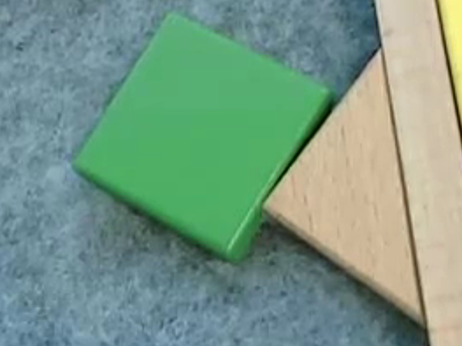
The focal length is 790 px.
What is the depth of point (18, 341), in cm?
15.9
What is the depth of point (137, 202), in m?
0.147
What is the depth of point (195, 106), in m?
0.146
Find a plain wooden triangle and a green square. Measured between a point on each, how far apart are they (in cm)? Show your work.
Plain wooden triangle: pixel (338, 199), depth ~ 13.8 cm
Green square: pixel (209, 120), depth ~ 14.5 cm
Gap across the image ~ 2.7 cm
Depth gap = 14.5 - 13.8 = 0.7 cm
Straight-line distance = sqrt(gap across the image**2 + depth gap**2) = sqrt(2.7**2 + 0.7**2) = 2.8 cm
